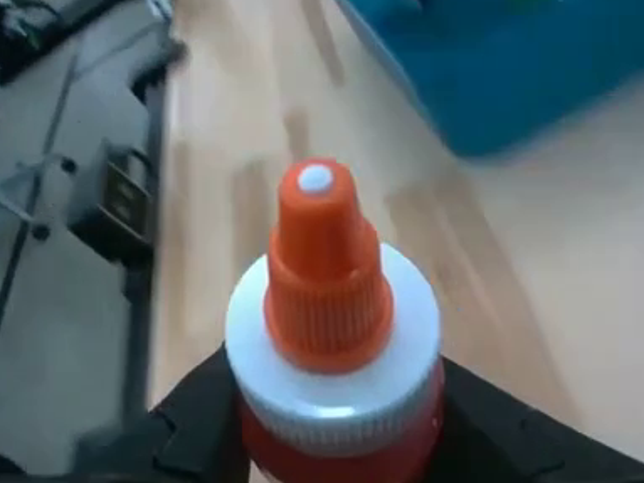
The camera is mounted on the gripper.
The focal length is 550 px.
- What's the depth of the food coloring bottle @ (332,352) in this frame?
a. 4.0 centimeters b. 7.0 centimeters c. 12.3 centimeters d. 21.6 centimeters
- b
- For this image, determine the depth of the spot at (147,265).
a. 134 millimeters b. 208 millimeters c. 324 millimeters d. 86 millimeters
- c
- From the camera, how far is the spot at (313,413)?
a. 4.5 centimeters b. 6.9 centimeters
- b
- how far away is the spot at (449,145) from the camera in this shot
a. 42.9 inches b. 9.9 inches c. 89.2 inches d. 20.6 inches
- b
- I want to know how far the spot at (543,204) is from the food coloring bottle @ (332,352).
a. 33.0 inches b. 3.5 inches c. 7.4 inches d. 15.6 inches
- c
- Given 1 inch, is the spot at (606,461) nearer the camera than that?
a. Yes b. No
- b
